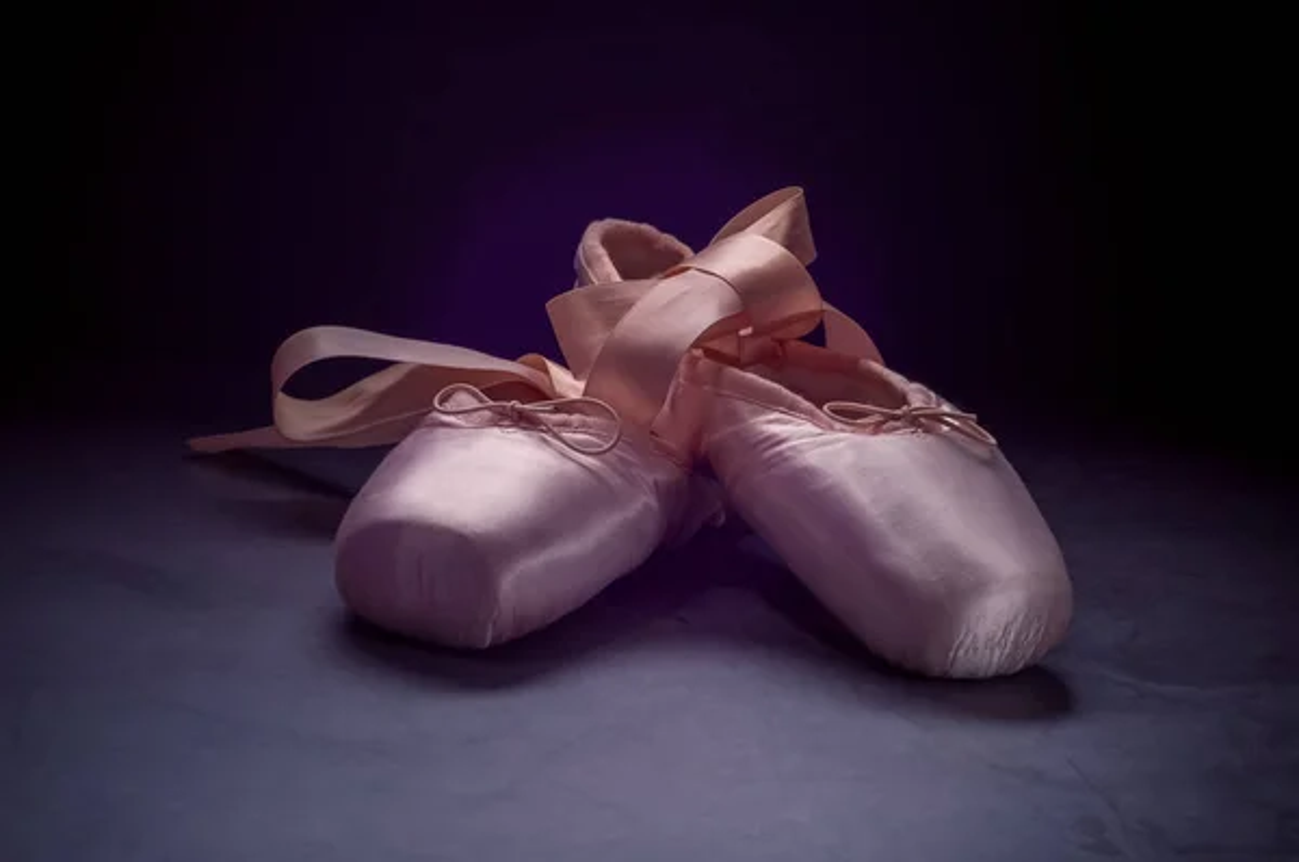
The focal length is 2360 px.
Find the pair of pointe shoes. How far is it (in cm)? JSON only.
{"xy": [646, 436], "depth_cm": 80.7}
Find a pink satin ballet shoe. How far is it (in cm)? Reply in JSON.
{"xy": [525, 453], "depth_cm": 75.9}
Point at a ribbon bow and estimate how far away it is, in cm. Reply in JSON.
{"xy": [531, 414], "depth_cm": 78.2}
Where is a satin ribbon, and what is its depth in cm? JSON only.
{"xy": [702, 310], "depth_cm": 80.5}
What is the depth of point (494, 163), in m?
1.088
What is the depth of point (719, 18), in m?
1.066
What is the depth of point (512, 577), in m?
0.717
